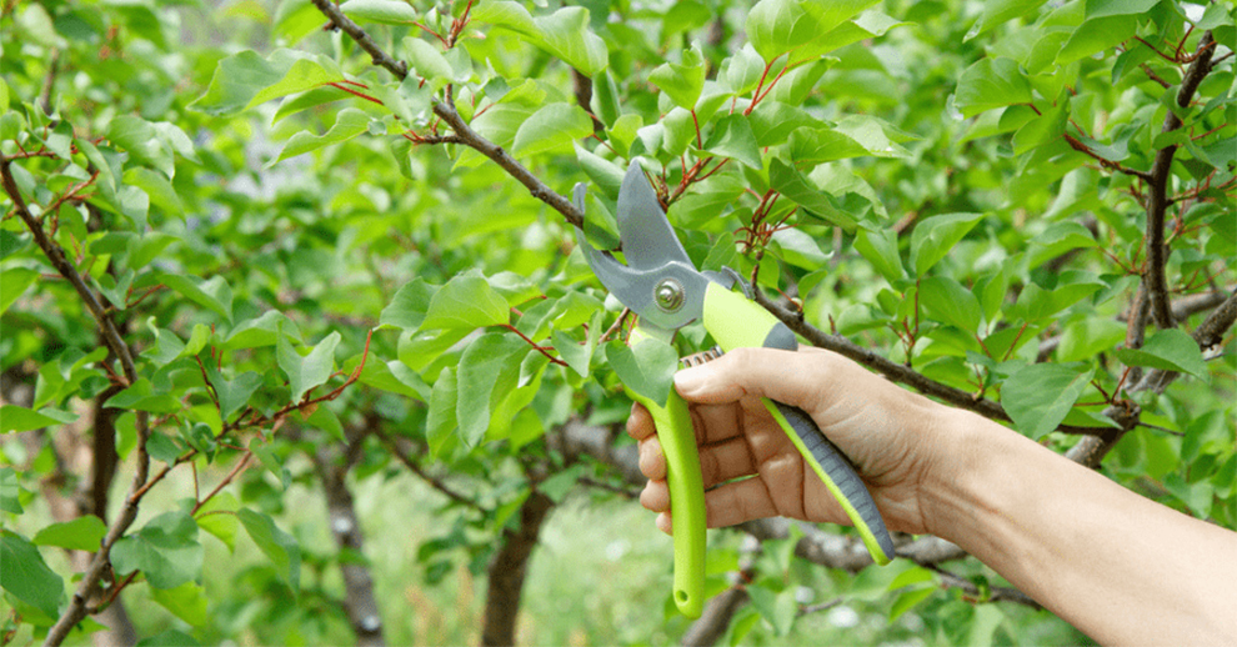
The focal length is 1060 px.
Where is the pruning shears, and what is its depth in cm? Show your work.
Location: (731, 329)
Opposite edges: (622, 182), (877, 561)
Apparent size = sqrt((877 - 622)**2 + (561 - 182)**2) = 457 px
Physical size ~ 20.4 cm
Depth = focal length * physical size / apparent size = 1060 * 20.4 / 457 = 47.3 cm
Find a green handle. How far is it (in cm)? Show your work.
Location: (681, 495)
Opposite edges: (639, 330), (699, 615)
Apparent size = sqrt((699 - 639)**2 + (615 - 330)**2) = 291 px
Physical size ~ 13.1 cm
Depth = focal length * physical size / apparent size = 1060 * 13.1 / 291 = 47.7 cm
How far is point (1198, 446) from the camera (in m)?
0.61
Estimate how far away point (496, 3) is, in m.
0.44
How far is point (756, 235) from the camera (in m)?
0.49
